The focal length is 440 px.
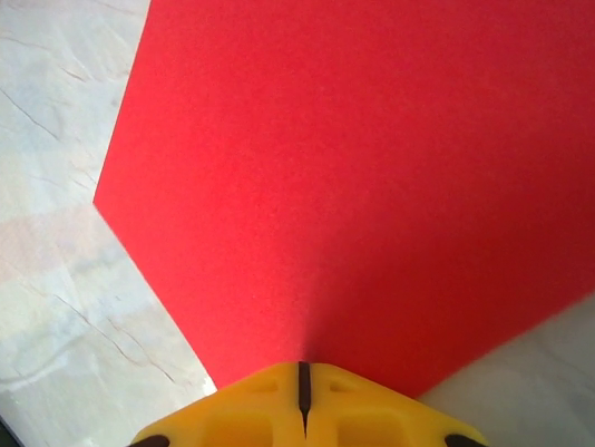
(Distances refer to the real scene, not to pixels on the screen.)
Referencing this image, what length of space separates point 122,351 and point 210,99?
0.332 feet

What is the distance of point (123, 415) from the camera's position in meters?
0.166

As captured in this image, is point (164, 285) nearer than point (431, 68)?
No

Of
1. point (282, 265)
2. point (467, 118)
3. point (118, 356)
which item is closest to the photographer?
point (467, 118)

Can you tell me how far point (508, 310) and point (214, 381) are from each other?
0.083 m

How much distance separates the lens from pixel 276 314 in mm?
96

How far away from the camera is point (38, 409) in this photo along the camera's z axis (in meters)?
0.239

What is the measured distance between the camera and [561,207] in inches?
2.18

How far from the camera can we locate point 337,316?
3.32 inches

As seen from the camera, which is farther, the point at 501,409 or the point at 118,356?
the point at 118,356

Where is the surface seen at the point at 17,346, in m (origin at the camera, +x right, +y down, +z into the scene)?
(-0.149, 0.065, 0.231)

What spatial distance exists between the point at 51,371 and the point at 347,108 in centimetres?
20.4

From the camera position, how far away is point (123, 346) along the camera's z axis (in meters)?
0.149

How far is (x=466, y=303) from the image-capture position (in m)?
0.067

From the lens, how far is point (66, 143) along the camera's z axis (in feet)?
0.444

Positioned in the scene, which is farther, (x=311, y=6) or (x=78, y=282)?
(x=78, y=282)

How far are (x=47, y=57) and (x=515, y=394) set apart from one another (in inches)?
5.72

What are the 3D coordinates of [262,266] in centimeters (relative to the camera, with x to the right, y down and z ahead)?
(-0.8, 0.9, 9.5)

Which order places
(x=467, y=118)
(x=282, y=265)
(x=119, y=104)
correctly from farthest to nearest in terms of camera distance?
(x=119, y=104) → (x=282, y=265) → (x=467, y=118)

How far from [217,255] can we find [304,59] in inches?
2.01

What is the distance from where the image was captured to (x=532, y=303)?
0.061 meters

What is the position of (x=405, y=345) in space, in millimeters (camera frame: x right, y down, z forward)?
(19, 21, 76)

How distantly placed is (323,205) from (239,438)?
0.042 metres
